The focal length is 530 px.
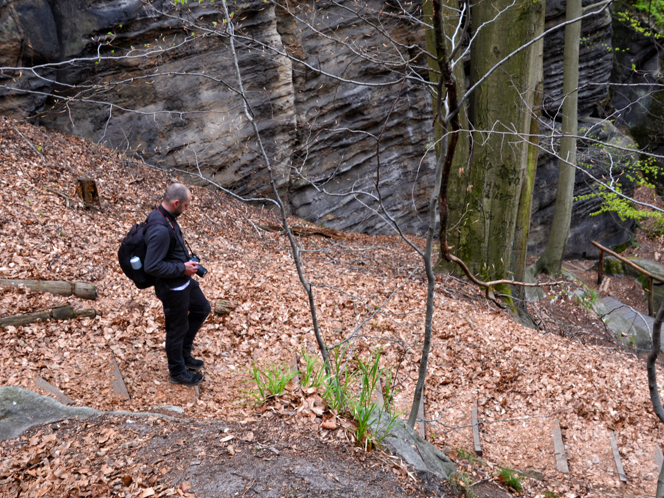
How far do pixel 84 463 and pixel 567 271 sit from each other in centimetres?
1207

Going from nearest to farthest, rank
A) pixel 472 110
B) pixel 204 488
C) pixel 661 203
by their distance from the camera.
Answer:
pixel 204 488 → pixel 472 110 → pixel 661 203

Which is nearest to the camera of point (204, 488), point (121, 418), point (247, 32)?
point (204, 488)

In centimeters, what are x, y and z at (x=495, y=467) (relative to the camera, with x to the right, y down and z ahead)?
(152, 201, 483)

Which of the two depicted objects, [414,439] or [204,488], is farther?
[414,439]

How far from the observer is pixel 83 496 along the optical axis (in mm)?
2824

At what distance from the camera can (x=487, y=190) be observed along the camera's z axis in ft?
26.6

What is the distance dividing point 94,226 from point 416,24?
27.3 feet

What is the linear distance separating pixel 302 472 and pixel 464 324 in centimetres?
450

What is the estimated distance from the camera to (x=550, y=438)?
5496 millimetres

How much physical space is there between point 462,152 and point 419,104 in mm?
4662

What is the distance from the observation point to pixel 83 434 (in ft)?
11.1

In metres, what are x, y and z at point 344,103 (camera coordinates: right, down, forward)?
(0.32, -3.37, 12.10)

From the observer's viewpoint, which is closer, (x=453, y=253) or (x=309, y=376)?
(x=309, y=376)

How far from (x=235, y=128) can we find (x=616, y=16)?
1211 cm

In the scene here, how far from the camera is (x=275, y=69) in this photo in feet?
36.5

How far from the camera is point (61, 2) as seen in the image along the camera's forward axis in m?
9.65

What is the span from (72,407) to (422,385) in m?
2.50

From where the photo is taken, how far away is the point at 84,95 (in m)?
10.1

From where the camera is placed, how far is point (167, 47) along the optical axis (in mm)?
10213

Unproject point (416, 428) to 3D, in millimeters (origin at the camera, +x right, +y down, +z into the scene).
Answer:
(822, 1715, 5070)

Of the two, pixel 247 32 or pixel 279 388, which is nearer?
pixel 279 388

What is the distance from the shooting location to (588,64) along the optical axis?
13.9 m
